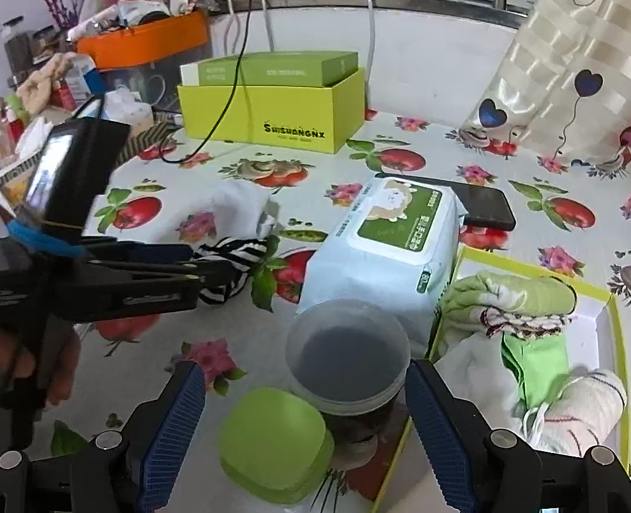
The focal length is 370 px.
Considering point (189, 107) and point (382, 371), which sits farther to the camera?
point (189, 107)

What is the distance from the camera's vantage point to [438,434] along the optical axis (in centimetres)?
8.7

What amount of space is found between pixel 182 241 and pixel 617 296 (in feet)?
1.501

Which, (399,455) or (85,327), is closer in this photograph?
(399,455)

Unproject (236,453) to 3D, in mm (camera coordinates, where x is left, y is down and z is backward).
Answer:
(36, 91, -148)

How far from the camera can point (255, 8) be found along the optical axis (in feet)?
1.927

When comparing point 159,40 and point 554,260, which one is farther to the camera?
point 159,40

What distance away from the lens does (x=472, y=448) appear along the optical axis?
0.237 feet

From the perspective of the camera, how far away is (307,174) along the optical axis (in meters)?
0.452

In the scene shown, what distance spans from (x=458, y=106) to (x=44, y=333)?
23.84 inches

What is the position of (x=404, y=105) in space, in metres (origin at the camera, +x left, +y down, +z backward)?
(-0.154, -0.261, -0.581)

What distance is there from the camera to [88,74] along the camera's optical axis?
1.946 feet

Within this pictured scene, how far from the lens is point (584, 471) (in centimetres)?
6.1

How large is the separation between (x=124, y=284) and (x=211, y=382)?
110 mm

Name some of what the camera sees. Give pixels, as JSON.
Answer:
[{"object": "green-rimmed cardboard tray", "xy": [616, 336]}]

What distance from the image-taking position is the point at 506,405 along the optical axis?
178mm

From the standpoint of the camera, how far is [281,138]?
0.511 m

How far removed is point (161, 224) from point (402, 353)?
31.1 cm
